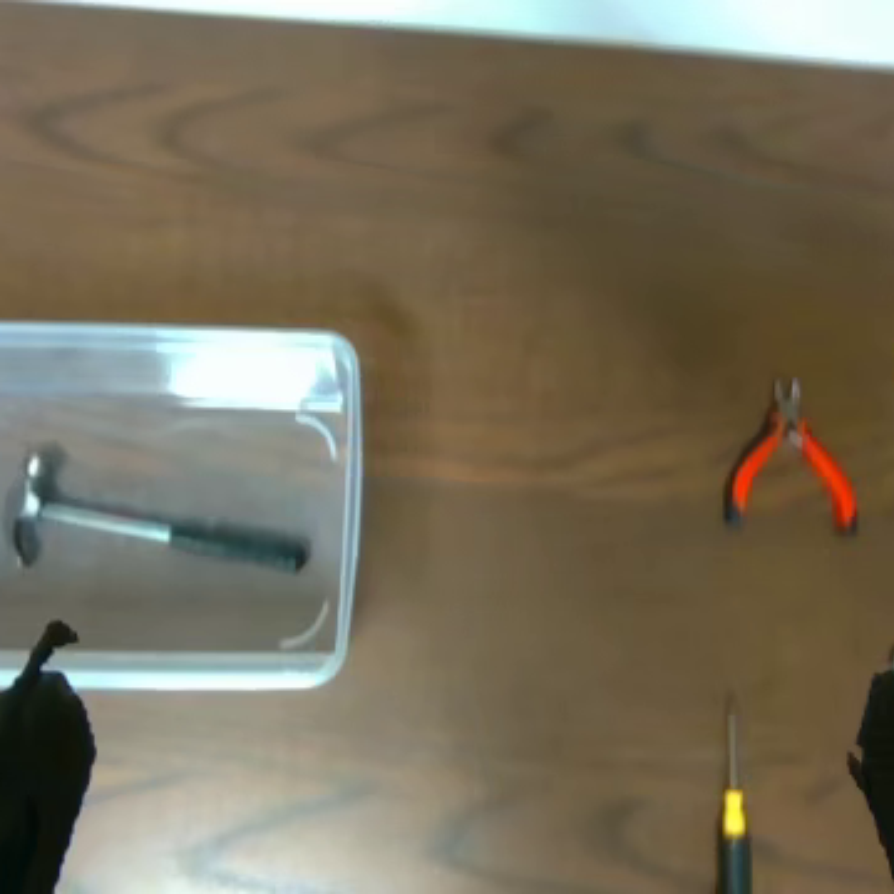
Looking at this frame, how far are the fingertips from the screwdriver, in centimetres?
44.2 centimetres
